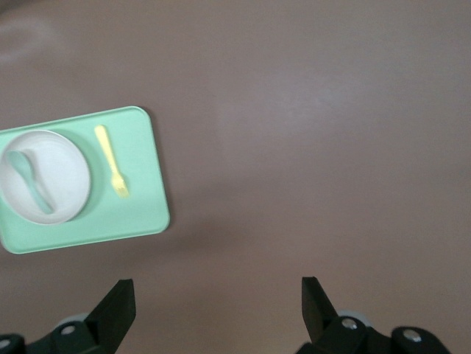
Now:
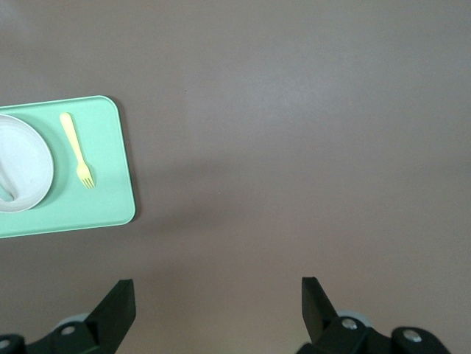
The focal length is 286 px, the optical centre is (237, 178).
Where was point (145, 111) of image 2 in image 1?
[176, 119]
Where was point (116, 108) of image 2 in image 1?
[149, 118]
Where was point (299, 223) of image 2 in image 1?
[337, 227]
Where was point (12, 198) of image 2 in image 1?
[52, 211]
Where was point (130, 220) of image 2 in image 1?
[164, 228]
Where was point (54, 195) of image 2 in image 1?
[90, 206]
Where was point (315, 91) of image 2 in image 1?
[347, 90]
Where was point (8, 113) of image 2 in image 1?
[48, 128]
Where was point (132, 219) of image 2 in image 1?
[165, 227]
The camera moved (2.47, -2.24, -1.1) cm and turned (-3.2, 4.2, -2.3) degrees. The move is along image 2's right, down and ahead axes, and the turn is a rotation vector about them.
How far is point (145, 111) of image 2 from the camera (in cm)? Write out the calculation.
In image 1: (176, 119)
Lens distortion: small
With the camera's turn undone = (176, 119) rotated by (3.2, -4.2, 2.3) degrees = (156, 98)
Shift in y = 98 − 111 = -13 px
Pixels from centre = 98 − 178 = -80 px
Depth = (focal length × move down − pixels from centre × move ahead) ÷ shift = (286 × (-2.24) − (-80) × (-1.1)) ÷ (-13) = (-640.64 − 88) ÷ (-13) = -728.64 ÷ (-13) = 56.0 cm
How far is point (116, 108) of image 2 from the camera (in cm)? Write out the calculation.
In image 1: (149, 118)
Lens distortion: small
With the camera's turn undone = (149, 118) rotated by (3.2, -4.2, 2.3) degrees = (127, 95)
Shift in y = 95 − 108 = -13 px
Pixels from centre = 95 − 178 = -83 px
Depth = (focal length × move down − pixels from centre × move ahead) ÷ shift = (286 × (-2.24) − (-83) × (-1.1)) ÷ (-13) = (-640.64 − 91.3) ÷ (-13) = -731.94 ÷ (-13) = 56.3 cm
